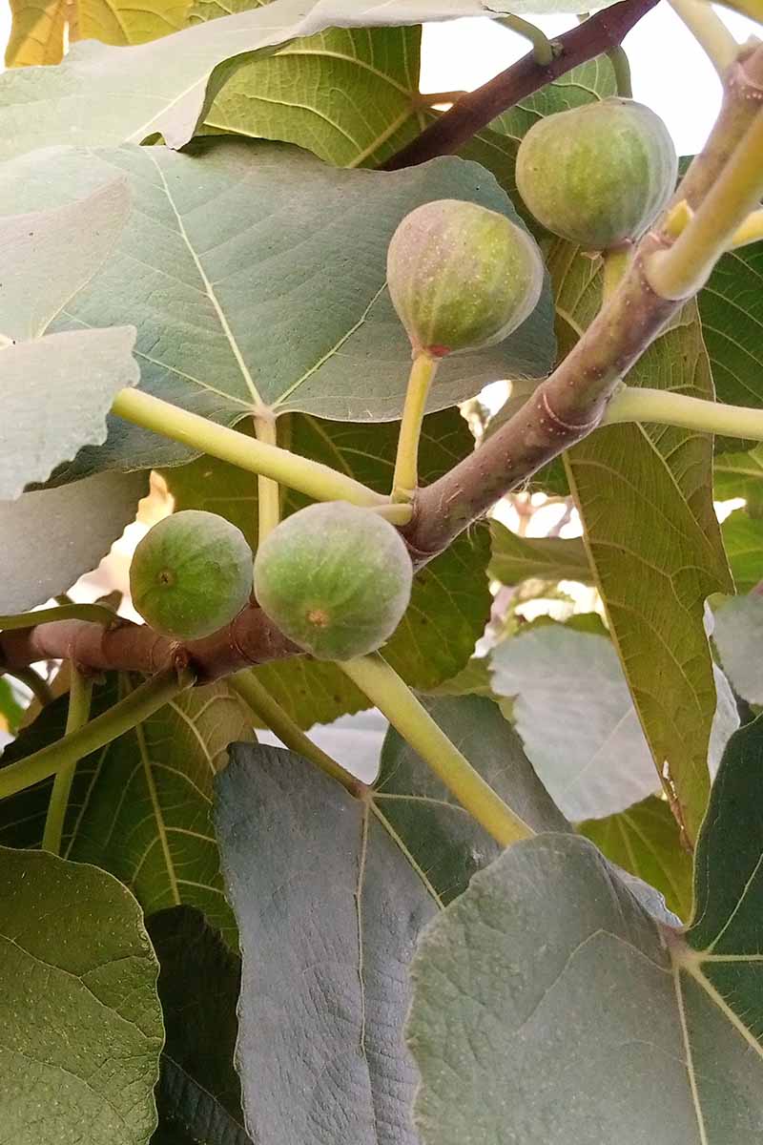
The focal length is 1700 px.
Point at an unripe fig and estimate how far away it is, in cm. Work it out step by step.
Pixel: (334, 579)
Endpoints: (271, 532), (396, 626)
Apparent size = sqrt((396 - 271)^2 + (626 - 532)^2) = 156 px
Actual size ≈ 3.2 cm
Distance from the camera = focal length * actual size / apparent size = 1700 * 3.2 / 156 = 34.9 cm
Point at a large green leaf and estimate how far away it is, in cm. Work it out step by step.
Pixel: (653, 542)
Endpoints: (589, 262), (694, 835)
Apparent size = sqrt((694 - 589)^2 + (835 - 262)^2) = 583 px
Actual size ≈ 16.9 cm
Distance from the camera = focal length * actual size / apparent size = 1700 * 16.9 / 583 = 49.3 cm
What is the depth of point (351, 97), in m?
0.501
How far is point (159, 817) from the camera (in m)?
0.515
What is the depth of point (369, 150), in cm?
51.3
